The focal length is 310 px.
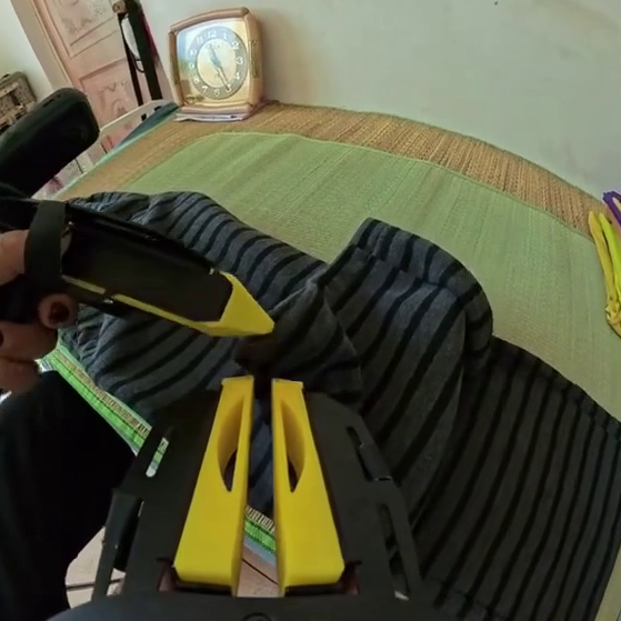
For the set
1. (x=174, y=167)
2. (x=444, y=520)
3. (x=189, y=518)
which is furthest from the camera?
(x=174, y=167)

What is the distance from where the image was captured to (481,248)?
1.614 ft

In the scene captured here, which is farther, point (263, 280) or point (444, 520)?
point (263, 280)

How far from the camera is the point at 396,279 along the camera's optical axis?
31.9 centimetres

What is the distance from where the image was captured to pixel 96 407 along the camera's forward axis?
29.0 centimetres

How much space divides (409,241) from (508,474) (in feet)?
0.83

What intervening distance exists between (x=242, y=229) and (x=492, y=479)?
412 millimetres

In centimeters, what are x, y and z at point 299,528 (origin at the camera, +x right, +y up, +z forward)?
(-0.1, -4.8, 5.9)

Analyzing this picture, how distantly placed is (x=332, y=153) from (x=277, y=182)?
162 millimetres

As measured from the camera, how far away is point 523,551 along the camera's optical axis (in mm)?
203

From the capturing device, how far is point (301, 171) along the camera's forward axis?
61.9cm

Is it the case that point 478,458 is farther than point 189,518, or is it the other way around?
point 478,458

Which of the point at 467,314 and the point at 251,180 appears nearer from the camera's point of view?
the point at 467,314

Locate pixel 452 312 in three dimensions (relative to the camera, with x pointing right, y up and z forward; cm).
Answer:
(12.9, 0.3, 27.5)

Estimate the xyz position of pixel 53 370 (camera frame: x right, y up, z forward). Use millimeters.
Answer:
(-364, -66, 346)

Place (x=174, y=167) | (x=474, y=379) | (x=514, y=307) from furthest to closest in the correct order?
(x=174, y=167)
(x=514, y=307)
(x=474, y=379)

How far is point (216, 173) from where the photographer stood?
0.66m

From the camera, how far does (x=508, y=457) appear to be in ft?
0.88

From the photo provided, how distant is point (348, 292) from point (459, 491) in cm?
22.1

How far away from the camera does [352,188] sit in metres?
0.56

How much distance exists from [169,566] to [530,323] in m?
0.49

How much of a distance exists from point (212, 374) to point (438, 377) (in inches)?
8.69

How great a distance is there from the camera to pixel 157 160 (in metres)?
0.77
